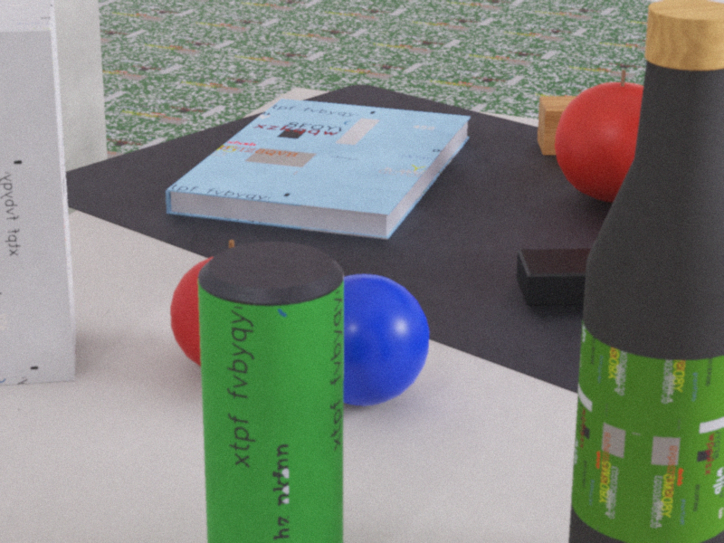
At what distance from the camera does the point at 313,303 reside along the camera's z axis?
0.561 m

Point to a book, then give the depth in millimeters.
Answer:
(323, 168), 1039 millimeters

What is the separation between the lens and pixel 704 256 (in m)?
0.541

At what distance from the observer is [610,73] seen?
466.8cm

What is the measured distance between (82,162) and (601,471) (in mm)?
862

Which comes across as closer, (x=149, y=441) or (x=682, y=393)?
(x=682, y=393)

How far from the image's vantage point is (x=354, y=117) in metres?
1.145

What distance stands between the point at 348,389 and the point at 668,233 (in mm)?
238

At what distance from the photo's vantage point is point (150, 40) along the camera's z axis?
499.4cm

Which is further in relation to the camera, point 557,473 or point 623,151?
point 623,151

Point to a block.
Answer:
(552,276)

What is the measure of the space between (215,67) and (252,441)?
4197 mm

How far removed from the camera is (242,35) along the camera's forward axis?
16.585 feet

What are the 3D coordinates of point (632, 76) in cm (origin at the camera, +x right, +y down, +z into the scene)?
(78.7, -56.8, 464.2)

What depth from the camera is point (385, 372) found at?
0.736m

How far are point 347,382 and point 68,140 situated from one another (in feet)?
2.174

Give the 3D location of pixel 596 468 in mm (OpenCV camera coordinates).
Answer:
(86, 72, 581)

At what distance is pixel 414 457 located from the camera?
720 mm

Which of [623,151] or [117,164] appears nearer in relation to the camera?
[623,151]
